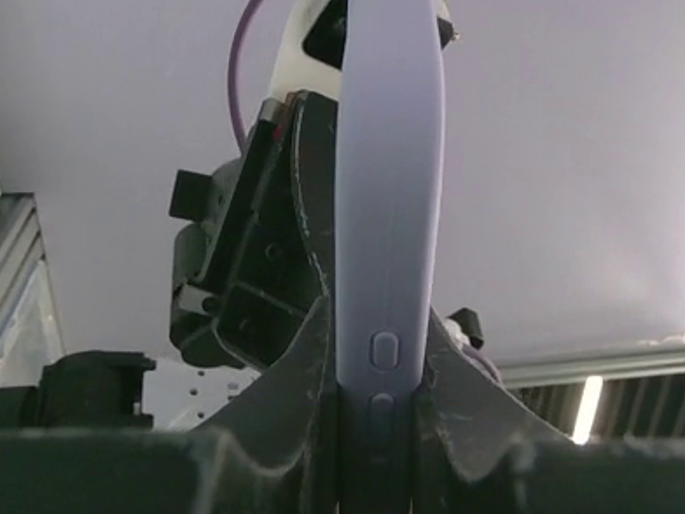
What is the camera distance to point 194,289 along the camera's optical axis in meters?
0.263

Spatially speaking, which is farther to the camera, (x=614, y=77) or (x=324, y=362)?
(x=614, y=77)

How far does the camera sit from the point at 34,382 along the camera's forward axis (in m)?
0.750

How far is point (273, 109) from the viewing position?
263mm

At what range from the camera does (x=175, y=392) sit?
0.523m

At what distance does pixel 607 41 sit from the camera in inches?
30.28

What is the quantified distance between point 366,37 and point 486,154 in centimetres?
76.9

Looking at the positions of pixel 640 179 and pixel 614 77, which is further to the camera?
pixel 640 179

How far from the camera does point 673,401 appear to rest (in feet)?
10.960

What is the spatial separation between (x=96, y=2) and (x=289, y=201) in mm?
521

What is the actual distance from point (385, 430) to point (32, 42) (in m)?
0.703

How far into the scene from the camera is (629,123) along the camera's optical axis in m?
0.831

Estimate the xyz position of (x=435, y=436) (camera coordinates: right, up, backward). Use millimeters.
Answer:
(10, -20, -76)

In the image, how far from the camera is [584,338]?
1.017m

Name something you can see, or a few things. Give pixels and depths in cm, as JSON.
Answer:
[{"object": "case", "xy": [390, 137], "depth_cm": 7.9}]

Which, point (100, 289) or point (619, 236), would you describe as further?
point (619, 236)

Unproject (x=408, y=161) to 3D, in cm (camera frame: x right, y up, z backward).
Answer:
(0.8, 1.1, -8.0)

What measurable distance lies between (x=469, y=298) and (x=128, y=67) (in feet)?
1.718
